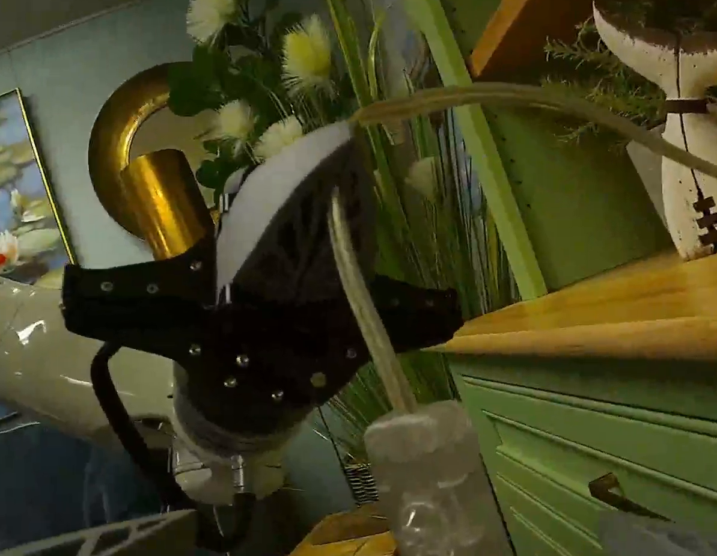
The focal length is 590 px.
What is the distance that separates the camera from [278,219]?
15.4 centimetres

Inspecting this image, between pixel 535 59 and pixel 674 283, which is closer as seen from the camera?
pixel 674 283

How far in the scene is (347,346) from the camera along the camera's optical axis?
0.710ft

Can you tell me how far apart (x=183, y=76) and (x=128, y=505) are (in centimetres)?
134.8

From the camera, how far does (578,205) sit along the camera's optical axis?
758 mm

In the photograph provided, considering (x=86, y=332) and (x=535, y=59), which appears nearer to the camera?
(x=86, y=332)

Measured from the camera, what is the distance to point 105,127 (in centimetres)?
234.6

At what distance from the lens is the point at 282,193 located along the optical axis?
0.497ft

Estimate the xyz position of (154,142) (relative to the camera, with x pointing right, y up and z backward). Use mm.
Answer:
(-806, 544, -2358)

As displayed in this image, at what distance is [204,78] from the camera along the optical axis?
76.91 inches

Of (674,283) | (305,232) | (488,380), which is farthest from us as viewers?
(488,380)

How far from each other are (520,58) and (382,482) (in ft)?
2.328

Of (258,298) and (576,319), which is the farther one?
(576,319)

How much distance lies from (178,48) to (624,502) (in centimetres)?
255.6

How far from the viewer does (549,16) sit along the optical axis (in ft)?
2.094

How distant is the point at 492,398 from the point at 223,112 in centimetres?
133.2

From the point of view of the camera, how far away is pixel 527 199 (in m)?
0.763

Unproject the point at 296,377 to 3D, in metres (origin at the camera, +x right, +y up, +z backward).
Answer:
(-0.024, -0.036, -0.215)

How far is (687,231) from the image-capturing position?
46.0 cm

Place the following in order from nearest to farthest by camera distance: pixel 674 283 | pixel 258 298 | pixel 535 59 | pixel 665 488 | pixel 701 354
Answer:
pixel 258 298
pixel 701 354
pixel 665 488
pixel 674 283
pixel 535 59

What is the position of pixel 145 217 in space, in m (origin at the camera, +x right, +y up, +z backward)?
(-0.659, 0.196, -1.837)

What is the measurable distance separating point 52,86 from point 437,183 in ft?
6.296

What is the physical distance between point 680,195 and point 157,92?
228.0 cm
